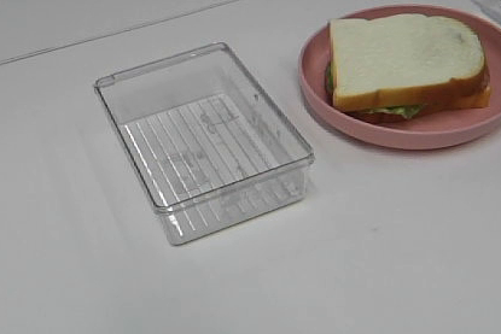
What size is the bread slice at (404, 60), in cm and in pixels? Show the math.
Actual size ~ 13.3 cm
Opposite edges: (332, 65), (484, 55)
Apparent size = sqrt((484 - 332)**2 + (65 - 55)**2) = 152 px
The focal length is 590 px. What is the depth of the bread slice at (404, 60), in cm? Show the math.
Depth = focal length * actual size / apparent size = 590 * 13.3 / 152 = 51.6 cm
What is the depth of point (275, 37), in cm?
66.9
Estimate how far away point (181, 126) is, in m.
0.578
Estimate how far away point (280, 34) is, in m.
0.674
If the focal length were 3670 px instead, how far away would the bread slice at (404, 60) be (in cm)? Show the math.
Depth = focal length * actual size / apparent size = 3670 * 13.3 / 152 = 321.1 cm
